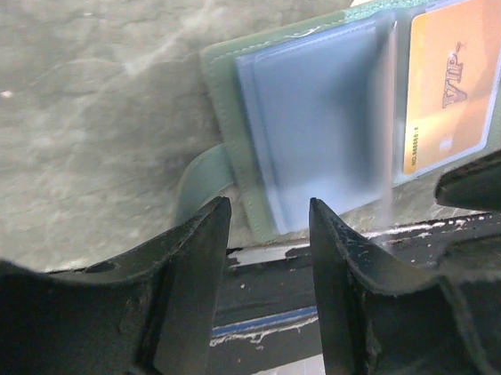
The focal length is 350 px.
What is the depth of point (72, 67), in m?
0.115
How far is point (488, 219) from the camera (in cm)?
26.6
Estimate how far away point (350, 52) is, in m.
0.147
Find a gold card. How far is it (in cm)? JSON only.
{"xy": [456, 39], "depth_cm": 16.4}
